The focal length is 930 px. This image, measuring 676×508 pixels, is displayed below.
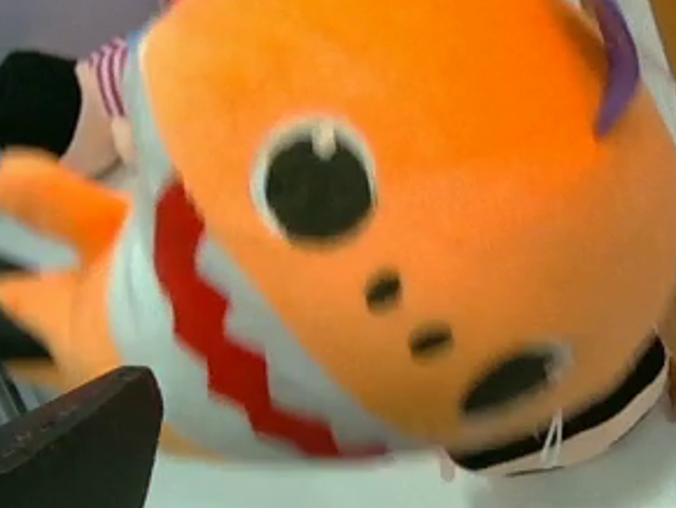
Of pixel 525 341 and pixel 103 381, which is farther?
pixel 525 341

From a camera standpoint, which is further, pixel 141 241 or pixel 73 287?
pixel 73 287

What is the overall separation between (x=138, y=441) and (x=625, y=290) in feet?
0.32

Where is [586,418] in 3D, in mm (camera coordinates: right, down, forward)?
(116, 77, 418)

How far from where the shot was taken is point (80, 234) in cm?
23.1

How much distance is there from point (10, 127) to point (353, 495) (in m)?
0.43

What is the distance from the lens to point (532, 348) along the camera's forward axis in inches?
7.04

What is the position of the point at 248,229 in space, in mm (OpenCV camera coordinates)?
(-16, -4, 171)

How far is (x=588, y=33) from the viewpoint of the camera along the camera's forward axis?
17.5cm

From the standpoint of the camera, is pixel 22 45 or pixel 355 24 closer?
pixel 355 24

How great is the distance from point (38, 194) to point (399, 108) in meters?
0.11

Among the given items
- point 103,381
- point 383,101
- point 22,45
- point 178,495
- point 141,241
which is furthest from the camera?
point 22,45

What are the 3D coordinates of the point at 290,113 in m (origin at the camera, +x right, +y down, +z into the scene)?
(-0.008, -0.025, 0.168)

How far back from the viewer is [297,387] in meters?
0.18

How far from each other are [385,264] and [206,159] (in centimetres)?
3.8

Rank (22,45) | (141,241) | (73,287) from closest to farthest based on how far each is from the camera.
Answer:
(141,241), (73,287), (22,45)

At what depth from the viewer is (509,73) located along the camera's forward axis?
0.547ft

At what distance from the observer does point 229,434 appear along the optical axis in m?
0.20

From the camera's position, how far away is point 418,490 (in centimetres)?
51.8

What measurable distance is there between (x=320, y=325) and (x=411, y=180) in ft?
0.10

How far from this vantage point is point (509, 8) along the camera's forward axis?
0.558 feet

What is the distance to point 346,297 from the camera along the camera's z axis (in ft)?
0.56
